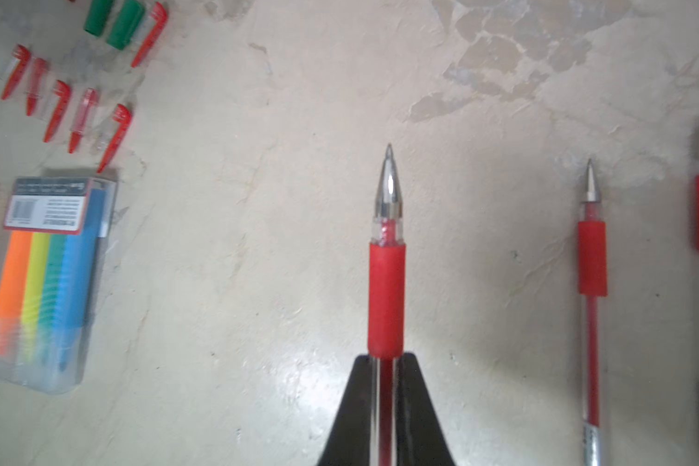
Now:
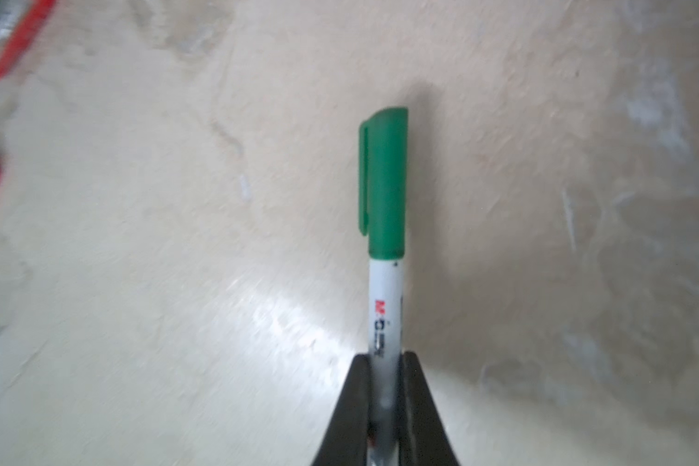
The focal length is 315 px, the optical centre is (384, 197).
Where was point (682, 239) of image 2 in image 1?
[495, 2]
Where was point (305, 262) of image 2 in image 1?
[304, 93]
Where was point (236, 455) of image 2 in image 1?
[273, 226]
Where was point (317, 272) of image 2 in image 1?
[311, 96]
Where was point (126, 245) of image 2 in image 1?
[203, 126]
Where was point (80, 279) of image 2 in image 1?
[176, 157]
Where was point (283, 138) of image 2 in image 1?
[286, 36]
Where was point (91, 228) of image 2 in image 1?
[183, 125]
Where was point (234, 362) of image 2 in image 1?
[268, 167]
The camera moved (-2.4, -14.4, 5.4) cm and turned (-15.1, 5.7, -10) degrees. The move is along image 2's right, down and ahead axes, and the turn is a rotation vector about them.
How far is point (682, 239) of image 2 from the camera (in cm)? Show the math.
Same point in image 1: (495, 2)
Lens distortion: small, but non-square pixels can throw off triangulation
Estimated depth ≈ 9.5 cm
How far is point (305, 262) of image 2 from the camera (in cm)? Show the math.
Same point in image 1: (304, 93)
Lens distortion: small
With the camera's turn undone = (304, 93) rotated by (15.1, -5.7, 10) degrees = (286, -34)
Disparity in y = -34 − 262 = -296 px
Pixels from centre = -34 − 197 = -231 px
Depth = (focal length × move down − pixels from centre × move ahead) ÷ disparity = (315 × (-14.4) − (-231) × 5.4) ÷ (-296) = (-4536 − (-1247.4)) ÷ (-296) = -3288.6 ÷ (-296) = 11.1 cm
